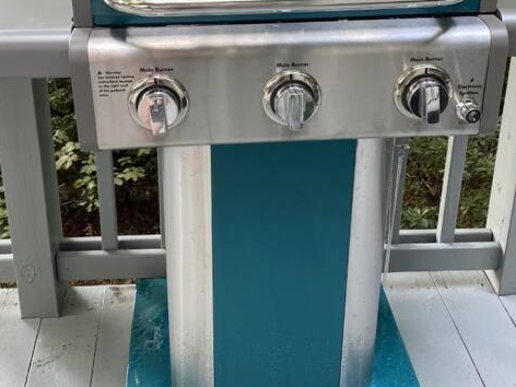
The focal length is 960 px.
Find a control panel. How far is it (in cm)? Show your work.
Position in the image: (295, 81)
Edge pixels: (75, 84), (502, 71)
Span in pixels = sqrt((502 - 75)^2 + (84 - 71)^2) = 427 px
True span: about 61.1 cm
Distance = focal length * true span / span in pixels = 960 * 61.1 / 427 = 137.4 cm
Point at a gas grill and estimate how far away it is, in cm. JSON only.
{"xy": [264, 95], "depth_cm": 137.8}
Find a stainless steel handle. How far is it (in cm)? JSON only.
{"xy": [292, 1], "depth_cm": 133.0}
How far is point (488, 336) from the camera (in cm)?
211.0
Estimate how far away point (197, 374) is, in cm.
174.6
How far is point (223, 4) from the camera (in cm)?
132.8
